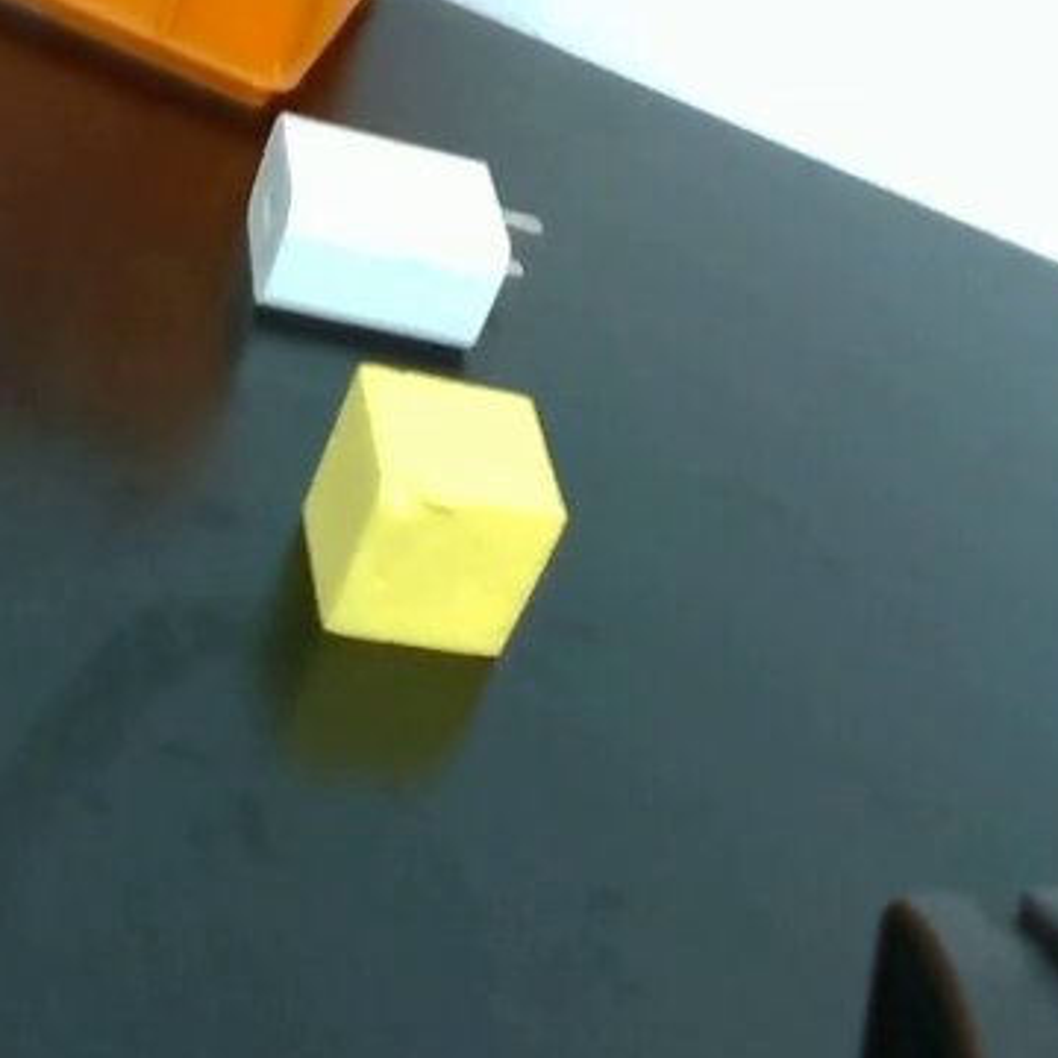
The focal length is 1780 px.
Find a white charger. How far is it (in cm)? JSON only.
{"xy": [374, 233], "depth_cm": 39.9}
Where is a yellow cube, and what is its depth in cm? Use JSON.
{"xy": [433, 504], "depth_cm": 31.5}
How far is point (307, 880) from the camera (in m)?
0.29
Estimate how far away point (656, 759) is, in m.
0.34
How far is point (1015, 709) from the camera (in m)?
0.38
